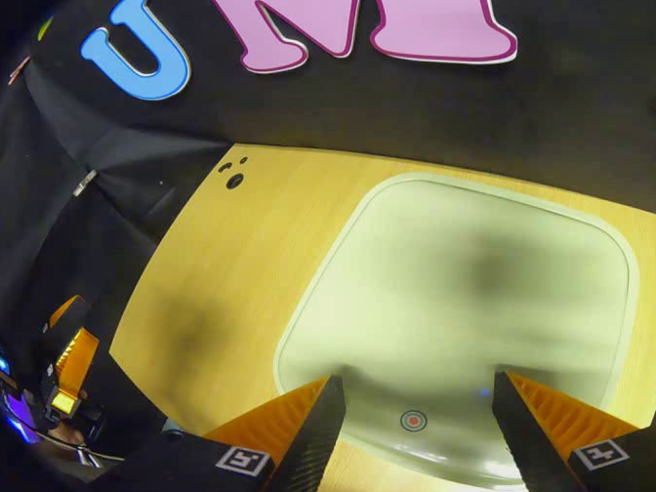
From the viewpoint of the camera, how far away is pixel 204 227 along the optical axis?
741 millimetres

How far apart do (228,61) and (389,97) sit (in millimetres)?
252

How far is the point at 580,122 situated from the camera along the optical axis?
23.6cm

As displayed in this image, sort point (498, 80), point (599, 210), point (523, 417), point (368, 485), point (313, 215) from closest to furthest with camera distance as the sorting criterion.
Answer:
point (523, 417), point (498, 80), point (368, 485), point (599, 210), point (313, 215)

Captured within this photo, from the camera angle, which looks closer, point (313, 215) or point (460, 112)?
point (460, 112)

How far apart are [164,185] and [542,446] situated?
3.683ft

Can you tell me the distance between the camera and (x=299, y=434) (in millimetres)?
94

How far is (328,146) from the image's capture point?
0.63m

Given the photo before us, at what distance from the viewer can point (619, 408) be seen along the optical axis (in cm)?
24.0

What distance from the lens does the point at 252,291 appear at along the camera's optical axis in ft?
1.93

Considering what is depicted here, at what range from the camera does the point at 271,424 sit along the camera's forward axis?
0.10m

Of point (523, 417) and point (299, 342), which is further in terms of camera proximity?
point (299, 342)

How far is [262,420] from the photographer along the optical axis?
10.5cm

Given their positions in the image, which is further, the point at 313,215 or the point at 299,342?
the point at 313,215

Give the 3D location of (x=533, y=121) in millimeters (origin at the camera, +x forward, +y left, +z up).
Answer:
(280, -228, 171)

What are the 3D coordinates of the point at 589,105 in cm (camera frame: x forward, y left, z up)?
(20.4, -25.1, 17.1)

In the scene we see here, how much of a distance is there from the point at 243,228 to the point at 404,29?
552 mm

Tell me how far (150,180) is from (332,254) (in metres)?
0.93

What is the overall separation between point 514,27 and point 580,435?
1.041ft

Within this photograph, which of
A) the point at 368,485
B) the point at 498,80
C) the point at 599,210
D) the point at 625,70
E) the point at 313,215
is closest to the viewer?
the point at 625,70

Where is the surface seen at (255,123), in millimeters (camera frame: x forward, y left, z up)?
(591, 164, 279)

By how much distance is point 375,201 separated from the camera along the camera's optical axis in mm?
236

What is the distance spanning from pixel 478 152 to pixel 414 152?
12.7cm
